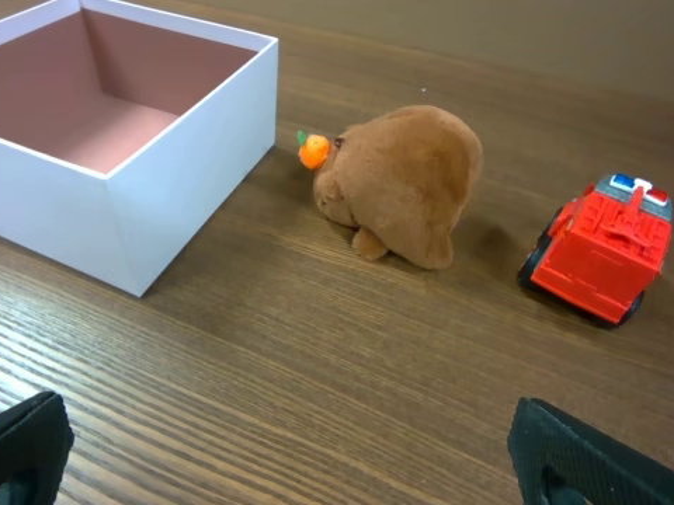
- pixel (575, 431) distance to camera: 0.08 metres
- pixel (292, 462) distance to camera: 0.22 metres
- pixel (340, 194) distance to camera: 0.30 metres
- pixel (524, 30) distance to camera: 0.53 metres
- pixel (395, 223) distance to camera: 0.29 metres
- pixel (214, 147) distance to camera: 0.29 metres
